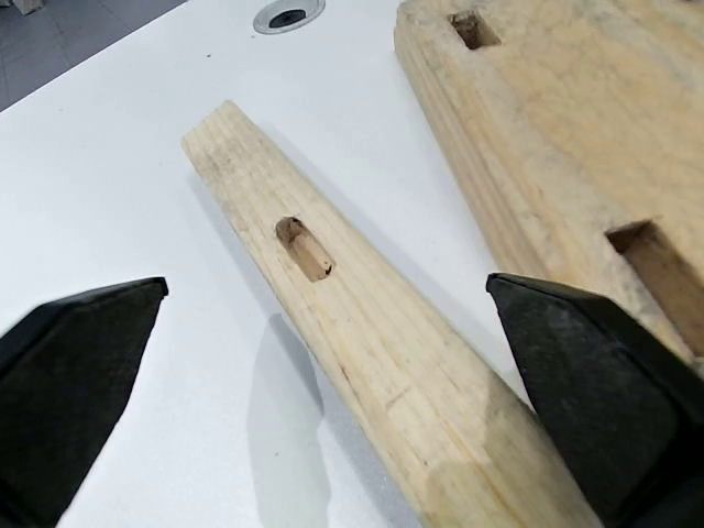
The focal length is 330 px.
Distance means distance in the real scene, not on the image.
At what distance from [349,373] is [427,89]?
6.38 inches

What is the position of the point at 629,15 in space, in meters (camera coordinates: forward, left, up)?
(0.164, -0.141, 0.133)

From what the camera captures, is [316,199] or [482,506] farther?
[316,199]

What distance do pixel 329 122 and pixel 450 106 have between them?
0.253 ft

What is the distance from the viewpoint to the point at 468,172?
0.502ft

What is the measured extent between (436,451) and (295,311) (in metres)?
0.06

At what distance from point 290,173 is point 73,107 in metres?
0.26

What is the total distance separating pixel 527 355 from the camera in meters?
0.08

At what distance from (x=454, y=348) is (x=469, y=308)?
0.124 feet

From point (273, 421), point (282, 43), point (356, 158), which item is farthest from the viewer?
point (282, 43)

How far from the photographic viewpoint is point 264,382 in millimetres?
138

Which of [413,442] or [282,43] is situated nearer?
[413,442]

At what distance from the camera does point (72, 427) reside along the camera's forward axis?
63 millimetres

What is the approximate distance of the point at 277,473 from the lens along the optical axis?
0.12m

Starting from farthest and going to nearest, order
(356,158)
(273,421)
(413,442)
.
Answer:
(356,158), (273,421), (413,442)

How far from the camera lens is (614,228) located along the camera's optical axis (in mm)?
107

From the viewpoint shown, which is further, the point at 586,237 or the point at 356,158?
the point at 356,158

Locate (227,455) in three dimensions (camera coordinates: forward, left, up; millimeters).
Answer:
(127, 47, -67)

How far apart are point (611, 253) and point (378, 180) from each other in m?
0.11

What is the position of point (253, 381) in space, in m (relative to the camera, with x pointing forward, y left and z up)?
(0.139, 0.041, -0.043)

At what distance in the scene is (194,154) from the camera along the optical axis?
0.602ft

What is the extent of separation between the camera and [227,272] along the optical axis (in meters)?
0.17

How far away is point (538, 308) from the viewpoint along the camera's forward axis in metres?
0.07
